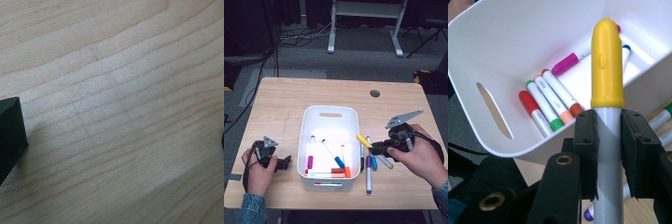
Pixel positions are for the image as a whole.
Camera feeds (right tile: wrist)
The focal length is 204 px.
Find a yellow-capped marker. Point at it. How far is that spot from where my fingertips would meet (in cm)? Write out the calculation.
Where the fingertips would meet: at (606, 123), depth ≈ 11.2 cm
Yellow-capped marker: at (608, 65), depth ≈ 10.5 cm
Forward = object depth - fingertip depth = 10.5 - 11.2 = -0.7 cm
Right of the fingertips ≈ 0.0 cm
Down from the fingertips ≈ -3.0 cm
Distance = √(forward² + right² + down²) = √((-0.7)² + 0.0² + (-3.0)²) = 3.1 cm
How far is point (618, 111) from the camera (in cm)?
10.2
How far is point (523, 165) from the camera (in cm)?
29.1
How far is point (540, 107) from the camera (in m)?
0.30
